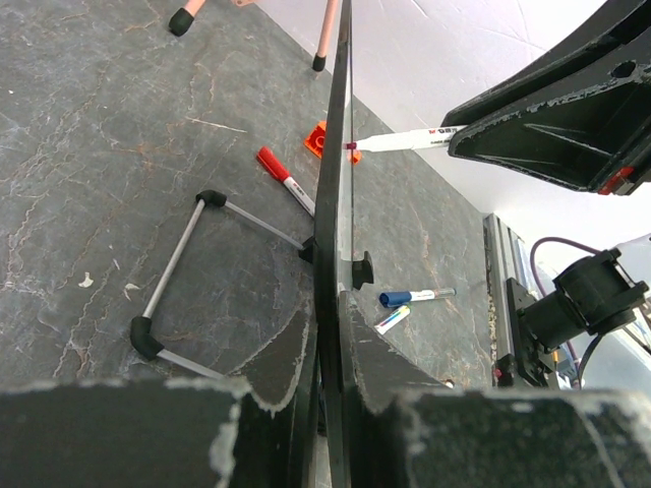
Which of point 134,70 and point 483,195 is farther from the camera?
point 483,195

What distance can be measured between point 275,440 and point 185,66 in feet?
1.600

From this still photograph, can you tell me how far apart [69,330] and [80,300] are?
0.78 inches

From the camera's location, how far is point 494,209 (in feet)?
2.744

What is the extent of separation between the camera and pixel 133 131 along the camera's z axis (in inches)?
14.00

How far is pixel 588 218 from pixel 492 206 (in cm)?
17.3

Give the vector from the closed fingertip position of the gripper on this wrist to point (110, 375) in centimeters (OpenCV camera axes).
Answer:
(-11.4, 5.0, 8.3)

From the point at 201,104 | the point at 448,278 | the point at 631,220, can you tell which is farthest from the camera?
the point at 631,220

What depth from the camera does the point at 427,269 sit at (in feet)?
1.736

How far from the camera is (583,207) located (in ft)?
2.605

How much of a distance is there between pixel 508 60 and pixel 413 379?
74.4cm

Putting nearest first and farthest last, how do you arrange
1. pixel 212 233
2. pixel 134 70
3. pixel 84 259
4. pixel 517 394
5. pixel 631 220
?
pixel 517 394 → pixel 84 259 → pixel 212 233 → pixel 134 70 → pixel 631 220

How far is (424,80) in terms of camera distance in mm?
737

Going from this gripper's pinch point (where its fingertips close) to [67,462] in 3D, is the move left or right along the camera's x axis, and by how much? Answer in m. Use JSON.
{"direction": "left", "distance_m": 0.020}

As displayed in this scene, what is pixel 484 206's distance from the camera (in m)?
0.835

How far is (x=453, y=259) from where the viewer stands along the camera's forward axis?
596mm

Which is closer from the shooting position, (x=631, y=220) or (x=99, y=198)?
(x=99, y=198)

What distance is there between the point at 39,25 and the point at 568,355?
73.0 centimetres

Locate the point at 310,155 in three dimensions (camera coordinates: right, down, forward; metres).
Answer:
(-0.017, -0.105, 0.522)

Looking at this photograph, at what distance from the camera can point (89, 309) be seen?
9.69 inches

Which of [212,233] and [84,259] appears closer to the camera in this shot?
[84,259]

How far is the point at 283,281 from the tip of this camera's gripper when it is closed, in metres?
0.214

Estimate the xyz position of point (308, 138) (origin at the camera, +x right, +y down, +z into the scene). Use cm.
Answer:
(-2.0, -12.8, 53.7)

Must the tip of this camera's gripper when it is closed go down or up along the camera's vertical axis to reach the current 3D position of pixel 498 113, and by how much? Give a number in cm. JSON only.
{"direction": "up", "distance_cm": 8.3}

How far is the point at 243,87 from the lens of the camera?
51.7cm

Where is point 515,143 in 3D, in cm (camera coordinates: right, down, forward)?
(9.6, -5.1, 22.1)

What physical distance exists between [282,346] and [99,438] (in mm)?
66
